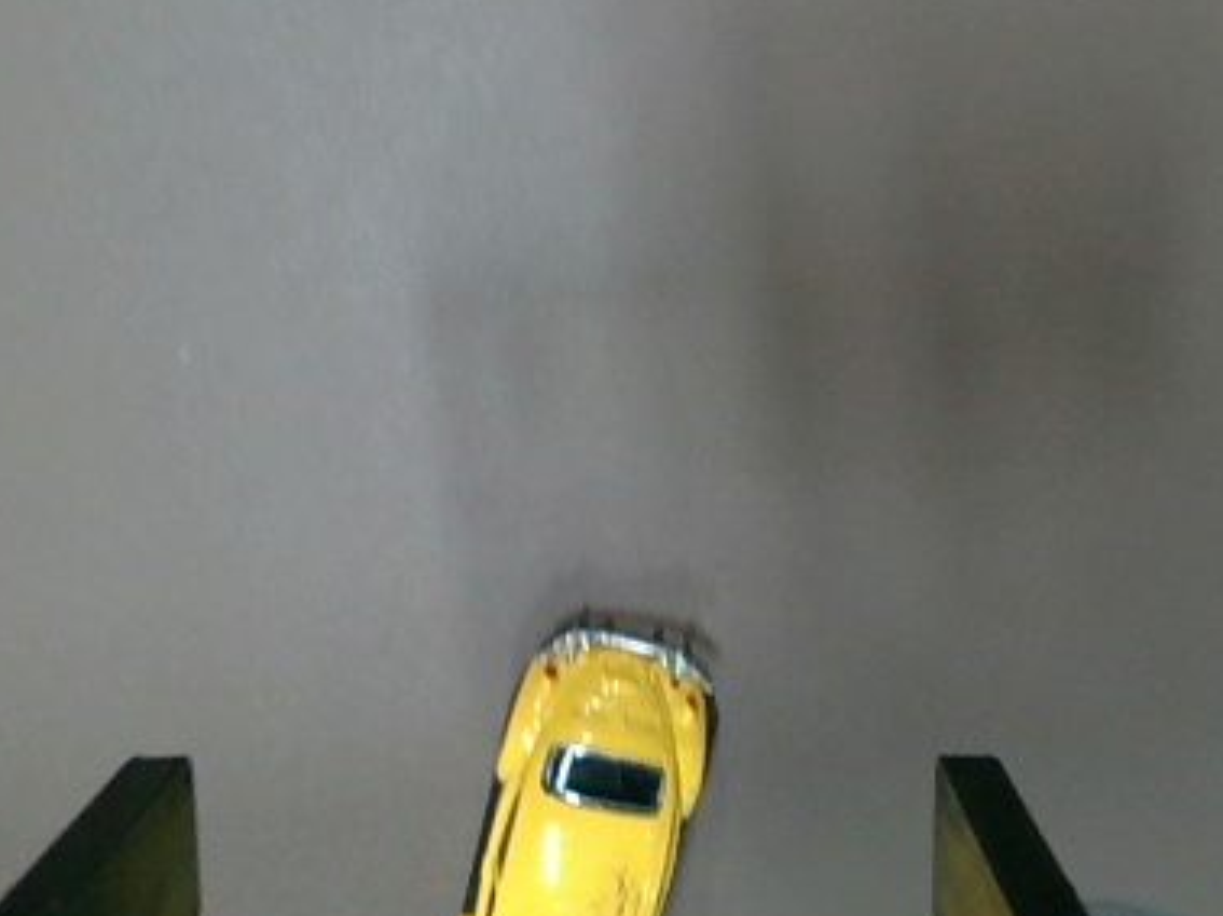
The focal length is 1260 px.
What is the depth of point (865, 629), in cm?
29.1
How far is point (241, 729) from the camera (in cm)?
29.2
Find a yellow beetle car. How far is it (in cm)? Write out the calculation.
Position in the image: (613, 720)
Opposite edges: (483, 827), (671, 874)
Size in the image = sqrt((671 - 483)^2 + (874 - 827)^2) = 194 px
Physical size: about 4.1 cm
Distance from the camera = focal length * physical size / size in the image = 1260 * 4.1 / 194 = 26.6 cm
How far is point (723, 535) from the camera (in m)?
0.288
